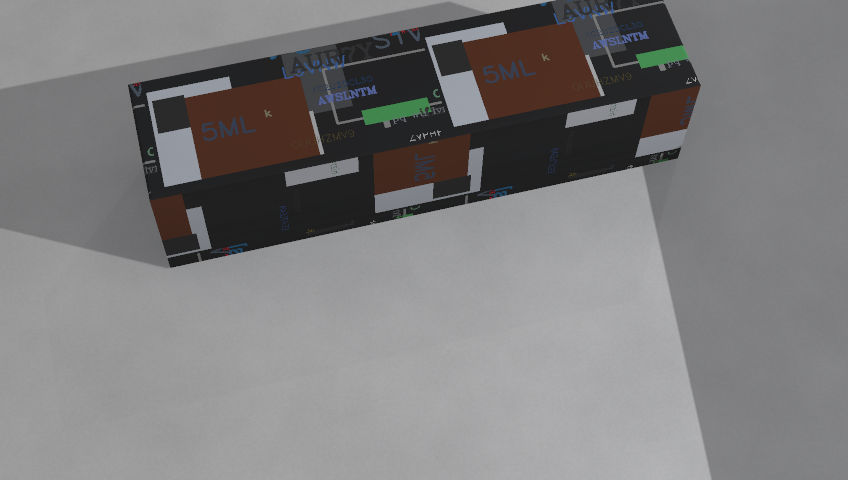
A straight line from the point at column 171, row 266 to the box at column 409, row 123 would be 92 mm long.
The point at column 696, row 91 and the point at column 657, row 311 sit about 71 mm from each other.
A string stretched from the point at column 412, row 67 to the point at column 389, row 17 would measure 71 mm.
